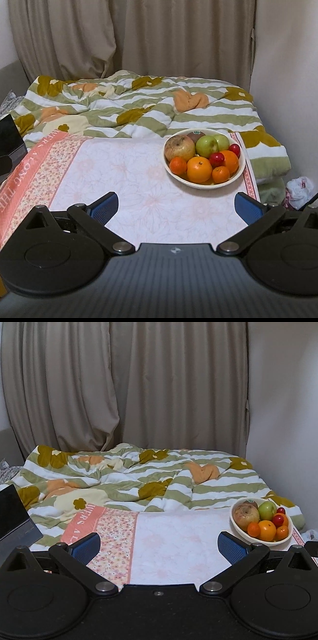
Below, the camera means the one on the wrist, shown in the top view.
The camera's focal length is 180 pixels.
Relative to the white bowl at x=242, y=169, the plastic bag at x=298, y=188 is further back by ten inches.
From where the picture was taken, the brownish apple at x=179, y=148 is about fifteen inches away.
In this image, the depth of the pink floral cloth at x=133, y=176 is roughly seventeen inches.
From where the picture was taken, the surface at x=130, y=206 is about fourteen inches away.
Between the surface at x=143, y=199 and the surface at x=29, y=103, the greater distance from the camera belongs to the surface at x=29, y=103.
